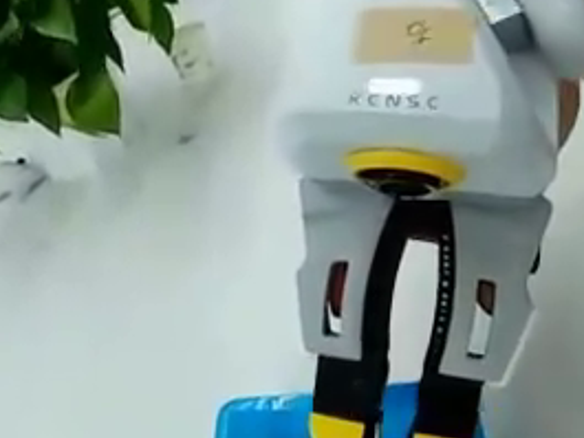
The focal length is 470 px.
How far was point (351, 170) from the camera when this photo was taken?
0.354 ft

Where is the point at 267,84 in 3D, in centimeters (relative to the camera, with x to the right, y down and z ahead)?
(-3.5, -17.5, 59.2)

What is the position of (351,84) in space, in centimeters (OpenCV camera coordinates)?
(1.2, -2.8, 9.4)

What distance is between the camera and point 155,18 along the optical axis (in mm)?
469

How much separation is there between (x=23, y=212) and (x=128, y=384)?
0.354 metres

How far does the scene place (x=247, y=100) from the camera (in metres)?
0.573

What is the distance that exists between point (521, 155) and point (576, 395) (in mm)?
192

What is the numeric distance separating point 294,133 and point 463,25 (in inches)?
1.76

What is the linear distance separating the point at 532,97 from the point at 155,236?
0.364 m

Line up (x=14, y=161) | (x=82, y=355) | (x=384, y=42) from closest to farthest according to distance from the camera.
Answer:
(x=384, y=42) → (x=82, y=355) → (x=14, y=161)

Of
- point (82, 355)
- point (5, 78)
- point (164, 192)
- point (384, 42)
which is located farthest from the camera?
point (164, 192)

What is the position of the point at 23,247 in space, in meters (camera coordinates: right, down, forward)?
(-0.312, 0.029, 0.472)

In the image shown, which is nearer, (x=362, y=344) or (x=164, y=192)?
(x=362, y=344)

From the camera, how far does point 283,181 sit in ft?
1.391

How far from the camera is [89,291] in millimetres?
385

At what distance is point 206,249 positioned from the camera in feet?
1.256

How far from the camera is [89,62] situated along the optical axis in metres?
0.418

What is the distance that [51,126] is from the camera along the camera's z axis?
1.352 feet

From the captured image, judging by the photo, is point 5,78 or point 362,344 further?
point 5,78

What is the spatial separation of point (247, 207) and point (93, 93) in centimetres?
19.9

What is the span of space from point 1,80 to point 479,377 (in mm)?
454

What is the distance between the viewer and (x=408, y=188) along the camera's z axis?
109mm

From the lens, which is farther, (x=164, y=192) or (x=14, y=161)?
(x=14, y=161)
